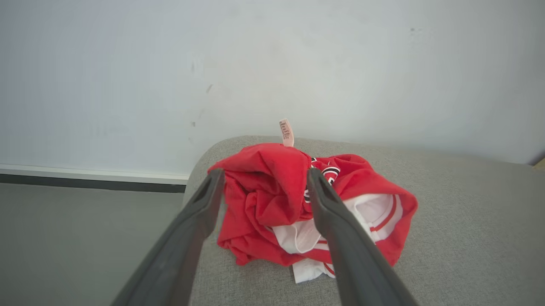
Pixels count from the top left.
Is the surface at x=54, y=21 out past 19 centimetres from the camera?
Yes
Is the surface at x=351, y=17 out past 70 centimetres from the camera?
No
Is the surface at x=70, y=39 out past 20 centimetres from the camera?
Yes
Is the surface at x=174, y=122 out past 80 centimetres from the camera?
No
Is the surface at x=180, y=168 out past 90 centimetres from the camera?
No
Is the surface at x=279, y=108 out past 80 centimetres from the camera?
No
